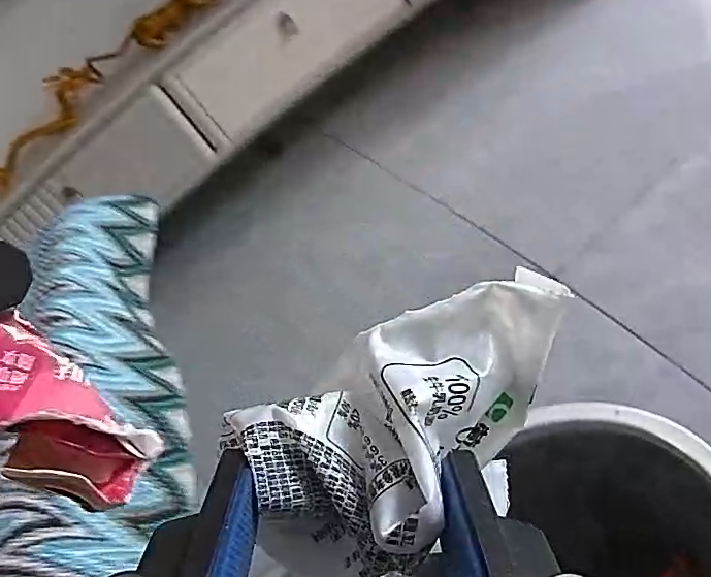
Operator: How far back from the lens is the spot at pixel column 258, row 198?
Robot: 1.46 m
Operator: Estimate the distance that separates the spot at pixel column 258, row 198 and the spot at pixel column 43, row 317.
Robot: 1.12 m
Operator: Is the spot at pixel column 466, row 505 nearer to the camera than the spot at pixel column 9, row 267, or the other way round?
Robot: The spot at pixel column 466, row 505
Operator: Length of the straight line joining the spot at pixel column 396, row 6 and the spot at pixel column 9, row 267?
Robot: 1.48 m
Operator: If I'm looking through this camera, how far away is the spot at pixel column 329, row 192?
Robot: 1.30 m
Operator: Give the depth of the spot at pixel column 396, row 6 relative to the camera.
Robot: 1.46 m
